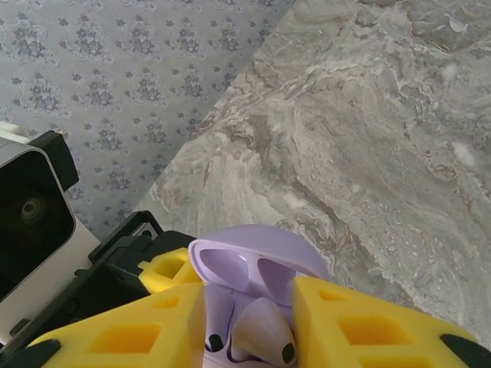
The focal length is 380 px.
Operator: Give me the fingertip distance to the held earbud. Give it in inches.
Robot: 0.3
